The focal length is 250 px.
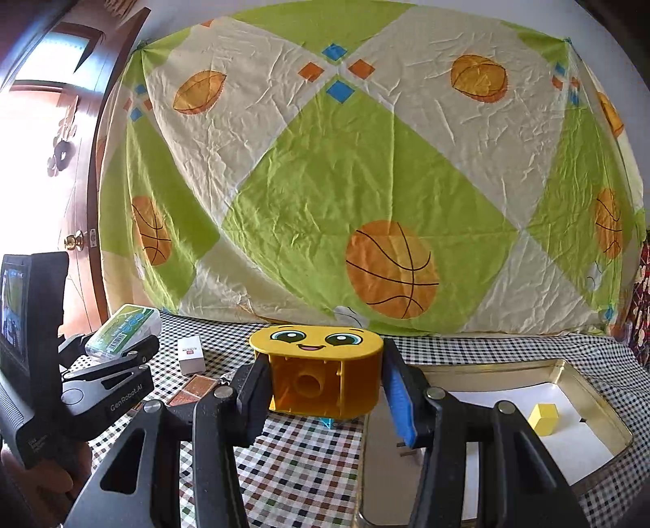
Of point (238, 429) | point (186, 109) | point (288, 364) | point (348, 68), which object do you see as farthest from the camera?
point (186, 109)

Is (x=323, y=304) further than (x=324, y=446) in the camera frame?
Yes

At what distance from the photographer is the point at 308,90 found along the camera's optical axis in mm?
345

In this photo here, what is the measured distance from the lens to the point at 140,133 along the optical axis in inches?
15.88

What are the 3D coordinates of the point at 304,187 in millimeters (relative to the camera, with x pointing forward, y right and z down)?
(384, -38, -149)

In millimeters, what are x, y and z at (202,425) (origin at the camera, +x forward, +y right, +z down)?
(57, -37, 43)

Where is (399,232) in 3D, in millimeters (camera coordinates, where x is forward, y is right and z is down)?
(377, 113, -74)

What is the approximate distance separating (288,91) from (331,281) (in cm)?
35.4

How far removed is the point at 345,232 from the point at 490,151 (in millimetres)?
300

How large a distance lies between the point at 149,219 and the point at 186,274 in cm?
16.2

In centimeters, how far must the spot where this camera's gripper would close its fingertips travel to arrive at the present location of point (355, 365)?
3.7

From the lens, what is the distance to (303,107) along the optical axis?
354 mm

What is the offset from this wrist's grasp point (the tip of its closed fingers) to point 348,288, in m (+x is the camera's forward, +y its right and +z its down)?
(0.280, 0.032, -0.021)

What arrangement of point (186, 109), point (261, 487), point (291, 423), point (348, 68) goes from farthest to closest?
point (186, 109), point (348, 68), point (291, 423), point (261, 487)

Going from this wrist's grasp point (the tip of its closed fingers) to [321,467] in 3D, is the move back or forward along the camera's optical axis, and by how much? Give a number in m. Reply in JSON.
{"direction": "forward", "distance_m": 0.052}

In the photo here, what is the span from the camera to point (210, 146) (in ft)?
1.278

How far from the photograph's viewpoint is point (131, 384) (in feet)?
0.360

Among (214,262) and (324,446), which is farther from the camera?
(214,262)

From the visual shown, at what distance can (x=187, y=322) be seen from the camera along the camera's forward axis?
1.611ft

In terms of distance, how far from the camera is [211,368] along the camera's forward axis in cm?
33.2

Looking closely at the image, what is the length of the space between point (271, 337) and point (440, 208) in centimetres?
34.7

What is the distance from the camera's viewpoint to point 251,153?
0.384 meters

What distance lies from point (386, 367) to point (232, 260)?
0.429 metres

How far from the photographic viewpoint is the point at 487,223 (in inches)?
13.68

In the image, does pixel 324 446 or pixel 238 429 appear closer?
pixel 238 429

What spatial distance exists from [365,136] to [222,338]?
17.20 inches

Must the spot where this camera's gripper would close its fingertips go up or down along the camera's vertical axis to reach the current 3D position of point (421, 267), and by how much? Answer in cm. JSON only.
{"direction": "up", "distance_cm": 5.7}
